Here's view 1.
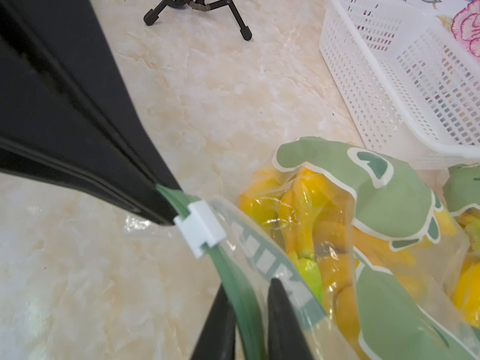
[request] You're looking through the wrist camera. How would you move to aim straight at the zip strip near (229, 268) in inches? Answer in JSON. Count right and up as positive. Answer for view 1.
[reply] {"right_in": -0.3, "up_in": 0.7}
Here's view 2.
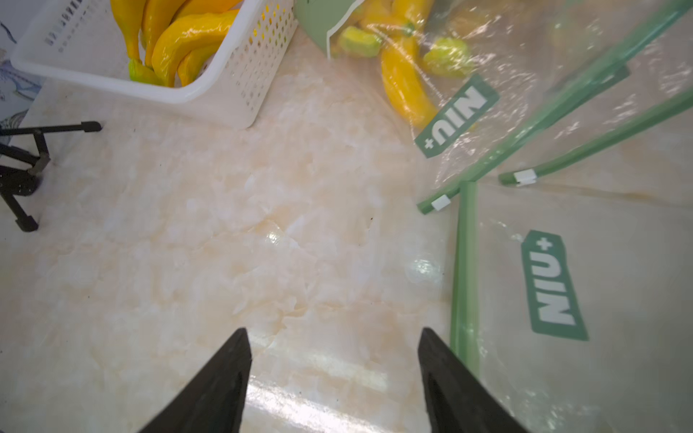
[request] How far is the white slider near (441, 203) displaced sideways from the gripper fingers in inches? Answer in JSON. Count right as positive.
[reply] {"right_in": 3.8}
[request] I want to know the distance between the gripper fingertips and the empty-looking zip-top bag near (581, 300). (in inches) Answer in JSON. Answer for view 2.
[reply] {"value_in": 8.2}
